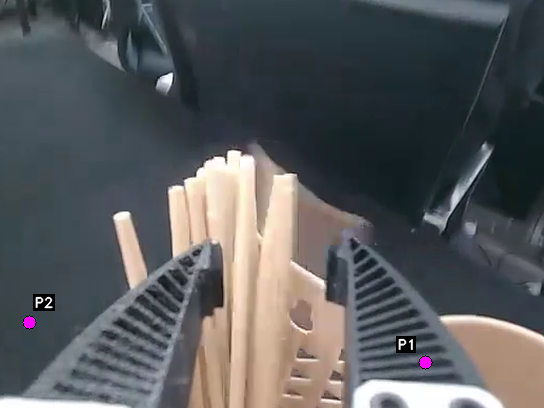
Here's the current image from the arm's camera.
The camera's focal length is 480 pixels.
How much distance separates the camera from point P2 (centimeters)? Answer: About 30.1 centimetres from the camera.
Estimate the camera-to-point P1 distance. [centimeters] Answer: Roughly 8.9 centimetres from the viewpoint.
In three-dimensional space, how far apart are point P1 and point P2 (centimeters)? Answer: Roughly 28.2 centimetres.
